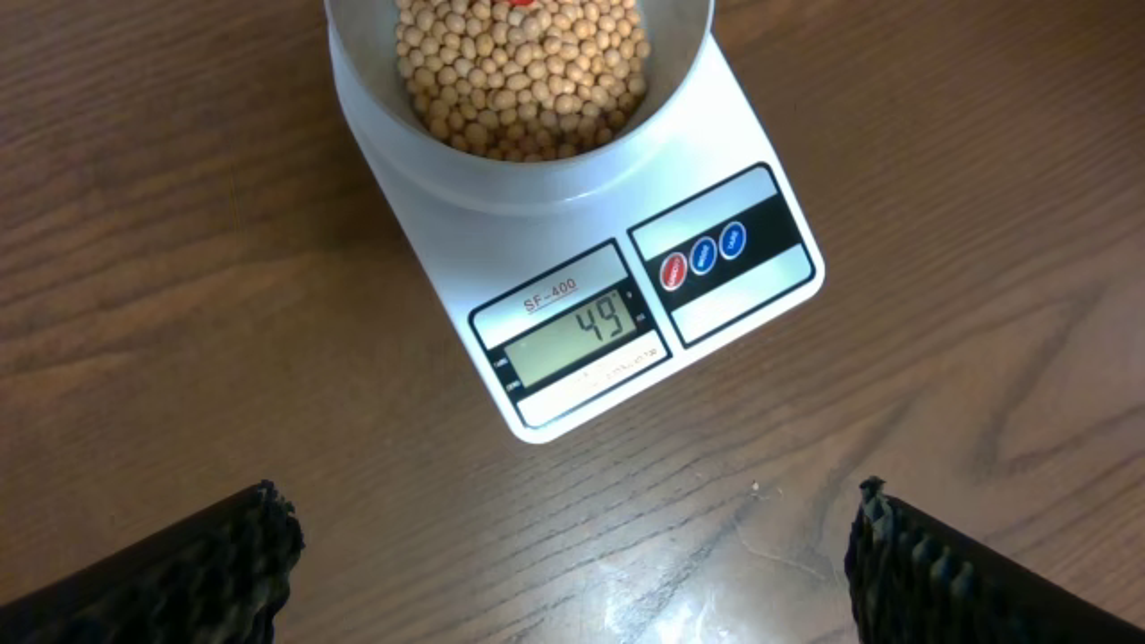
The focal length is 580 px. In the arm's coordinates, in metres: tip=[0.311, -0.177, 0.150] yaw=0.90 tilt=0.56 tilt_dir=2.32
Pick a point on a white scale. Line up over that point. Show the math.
White scale: pixel (598, 294)
Going straight down, the gripper lands at: (540, 437)
Gap right in the picture ≈ 0.022 m
Gap up in the picture ≈ 0.059 m
Picture right, in the arm's axes = (cos(yaw), sin(yaw)) = (cos(0.90), sin(0.90)) = (0.622, 0.783)
Picture up, in the arm's axes = (-sin(yaw), cos(yaw)) = (-0.783, 0.622)
Move = gap right · picture right + gap up · picture up = 0.022 · (0.622, 0.783) + 0.059 · (-0.783, 0.622) = (-0.033, 0.054) m
Target = tip + move = (0.311, -0.177) + (-0.033, 0.054) = (0.278, -0.123) m
Distance to move = √((-0.033)² + 0.054²) = 0.063 m
Lined up before moving (within 0.02 m)? 0.063 ≥ 0.02, so no
